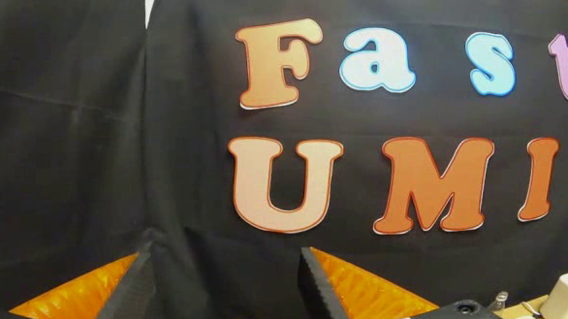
I want to know how far the surface at (66, 313) is from the surface at (111, 89). 0.845 metres
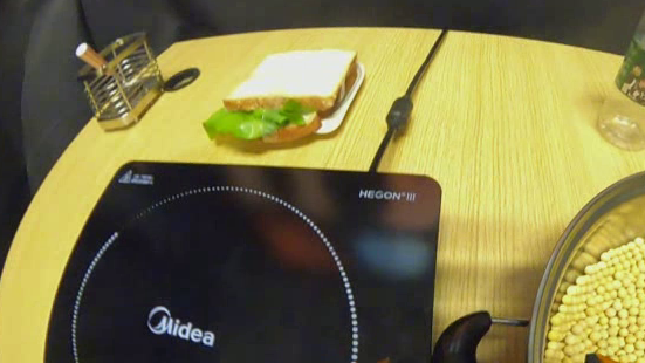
I want to know how far the surface at (537, 102) is from the surface at (459, 248). 0.219 metres
